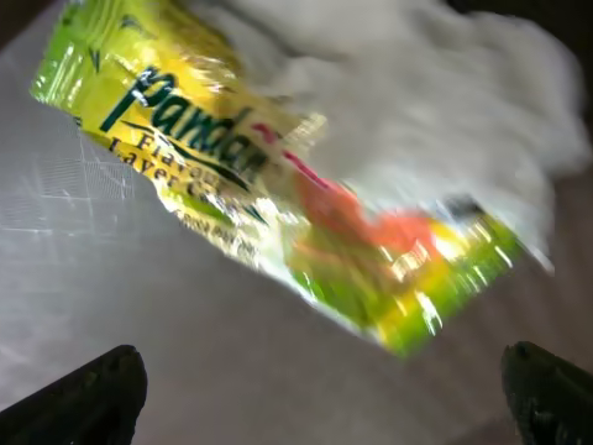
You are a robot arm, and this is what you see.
1. sideways + vertical offset from gripper axis to the wrapper at [292, 186]
Give it in cm. Roughly is fine. Write numbers in words.
Left one centimetre / up three centimetres
2. Along the line the hand is pointing, how far ahead of the fingertips does the wrapper at [292, 186] lie? Give it in cm. Roughly is fine. Write numbers in words.
Three centimetres
